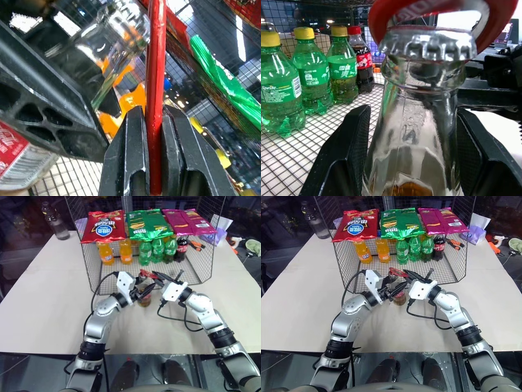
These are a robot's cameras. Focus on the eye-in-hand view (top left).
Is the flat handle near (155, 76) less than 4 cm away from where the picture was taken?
No
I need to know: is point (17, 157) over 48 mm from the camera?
Yes
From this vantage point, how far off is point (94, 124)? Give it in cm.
Roughly 8.0 cm
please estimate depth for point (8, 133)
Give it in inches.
Roughly 3.5 in
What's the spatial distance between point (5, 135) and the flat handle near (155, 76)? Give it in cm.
Roughly 7.7 cm
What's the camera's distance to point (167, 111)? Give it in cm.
Roughly 8.3 cm
